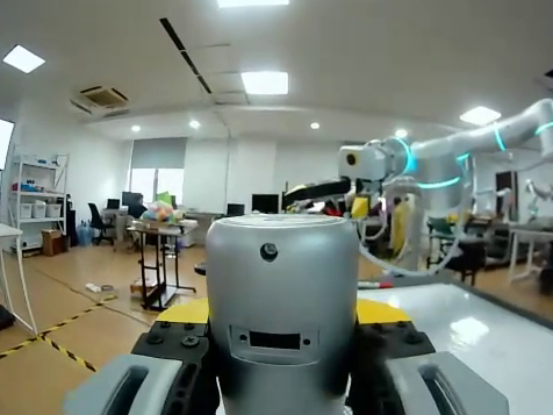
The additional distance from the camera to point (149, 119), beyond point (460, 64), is 7 feet.
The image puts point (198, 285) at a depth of 9 feet.
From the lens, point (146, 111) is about 12 feet away.
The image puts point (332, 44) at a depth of 7 feet.
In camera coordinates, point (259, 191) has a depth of 17 feet.
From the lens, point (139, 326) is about 5 feet away.
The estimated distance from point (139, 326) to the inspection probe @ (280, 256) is 7 feet.
